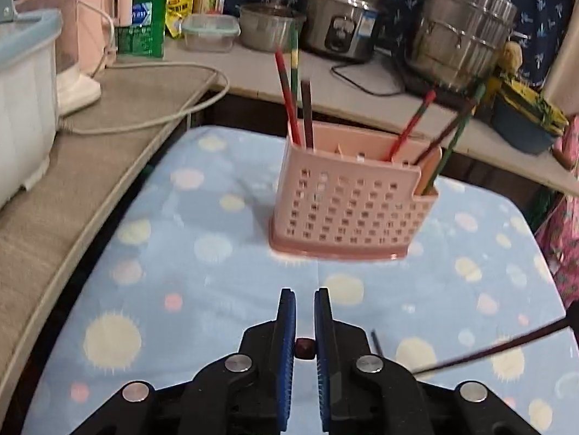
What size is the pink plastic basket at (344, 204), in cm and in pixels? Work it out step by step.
Actual size ~ 15.9 cm
Opposite edges: (345, 259), (368, 130)
Apparent size = sqrt((368 - 345)**2 + (259 - 130)**2) = 131 px
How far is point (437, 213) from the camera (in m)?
0.53
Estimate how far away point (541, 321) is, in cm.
39.2
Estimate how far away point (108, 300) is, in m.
0.30
